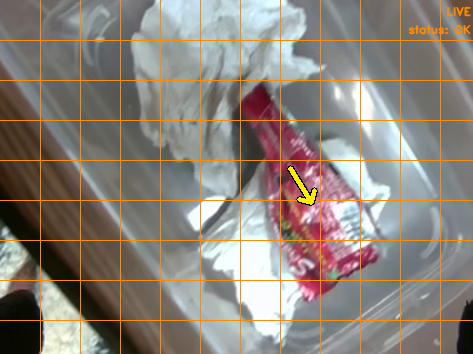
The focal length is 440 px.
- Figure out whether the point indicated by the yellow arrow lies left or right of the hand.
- right
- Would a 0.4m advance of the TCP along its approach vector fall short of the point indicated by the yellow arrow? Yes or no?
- no
